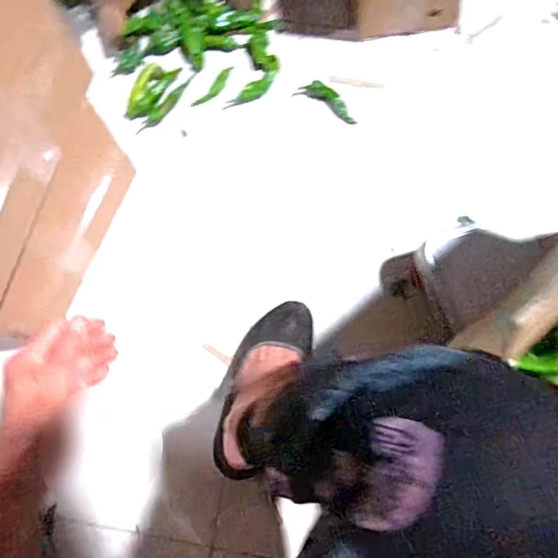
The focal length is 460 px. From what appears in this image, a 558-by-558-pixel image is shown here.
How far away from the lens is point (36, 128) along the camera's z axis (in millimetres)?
474

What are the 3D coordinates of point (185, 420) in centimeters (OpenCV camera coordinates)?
(-12.8, 19.2, 63.3)

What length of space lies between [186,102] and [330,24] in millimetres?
289

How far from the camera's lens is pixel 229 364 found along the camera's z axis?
0.65 meters

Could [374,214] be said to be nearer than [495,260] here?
No

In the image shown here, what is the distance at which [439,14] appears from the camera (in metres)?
0.74

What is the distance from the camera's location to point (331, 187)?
711mm

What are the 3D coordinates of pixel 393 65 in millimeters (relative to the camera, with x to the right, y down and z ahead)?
(188, -352, 764)

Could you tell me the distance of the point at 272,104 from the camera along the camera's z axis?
0.75 m

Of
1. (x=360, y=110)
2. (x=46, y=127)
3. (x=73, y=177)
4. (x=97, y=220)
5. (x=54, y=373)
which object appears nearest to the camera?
(x=54, y=373)

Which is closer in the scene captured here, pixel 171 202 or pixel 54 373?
pixel 54 373

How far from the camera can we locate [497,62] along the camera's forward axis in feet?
2.48

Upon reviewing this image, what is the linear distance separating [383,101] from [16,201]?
0.54 m

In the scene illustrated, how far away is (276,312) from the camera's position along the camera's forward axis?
2.095ft

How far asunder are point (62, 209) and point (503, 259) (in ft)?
1.78

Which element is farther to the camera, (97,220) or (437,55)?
(437,55)

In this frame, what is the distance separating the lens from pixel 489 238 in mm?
587

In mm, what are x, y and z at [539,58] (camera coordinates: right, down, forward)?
(431, -364, 766)

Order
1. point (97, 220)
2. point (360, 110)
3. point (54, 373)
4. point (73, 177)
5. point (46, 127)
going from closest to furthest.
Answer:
point (54, 373) < point (46, 127) < point (73, 177) < point (97, 220) < point (360, 110)

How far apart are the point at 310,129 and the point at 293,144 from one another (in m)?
0.04

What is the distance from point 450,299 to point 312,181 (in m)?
0.28

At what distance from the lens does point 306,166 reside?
0.72 metres

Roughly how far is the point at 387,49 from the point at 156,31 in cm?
38.9
